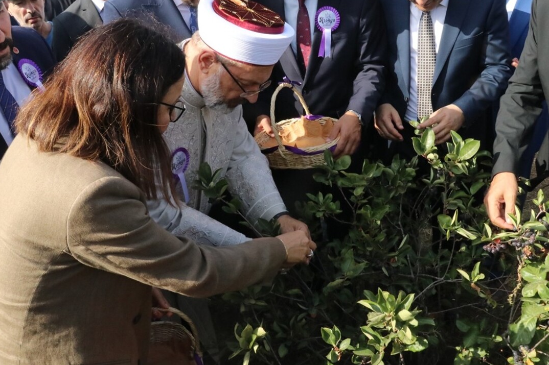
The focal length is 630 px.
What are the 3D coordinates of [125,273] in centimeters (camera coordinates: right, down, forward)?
(-44, 27, 190)

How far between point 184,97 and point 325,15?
4.44ft

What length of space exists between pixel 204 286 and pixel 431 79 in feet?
7.34

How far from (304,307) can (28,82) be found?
71.3 inches

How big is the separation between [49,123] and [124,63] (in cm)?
28

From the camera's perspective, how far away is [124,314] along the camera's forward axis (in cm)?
210

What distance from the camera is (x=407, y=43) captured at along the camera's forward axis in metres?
3.71

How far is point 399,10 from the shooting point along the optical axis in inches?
147

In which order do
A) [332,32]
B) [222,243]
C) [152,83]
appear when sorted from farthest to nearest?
[332,32] > [222,243] > [152,83]

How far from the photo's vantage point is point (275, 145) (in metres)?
3.35

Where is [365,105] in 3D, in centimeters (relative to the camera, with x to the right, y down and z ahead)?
(52, -44, 358)

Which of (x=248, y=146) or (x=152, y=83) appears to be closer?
(x=152, y=83)

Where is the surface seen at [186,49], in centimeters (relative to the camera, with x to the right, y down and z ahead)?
(-39, -59, 282)

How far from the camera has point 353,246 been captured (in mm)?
2787

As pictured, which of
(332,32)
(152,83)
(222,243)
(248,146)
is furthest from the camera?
(332,32)

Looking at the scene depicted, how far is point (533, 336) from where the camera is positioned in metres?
2.10

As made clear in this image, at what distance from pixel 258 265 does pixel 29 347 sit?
78cm

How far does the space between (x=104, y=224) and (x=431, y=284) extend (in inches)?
51.2

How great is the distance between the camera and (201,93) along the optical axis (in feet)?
8.95

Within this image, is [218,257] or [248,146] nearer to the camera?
[218,257]

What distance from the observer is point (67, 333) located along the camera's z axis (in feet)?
6.59

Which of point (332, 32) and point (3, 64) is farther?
point (332, 32)

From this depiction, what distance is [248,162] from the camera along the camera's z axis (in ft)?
9.97
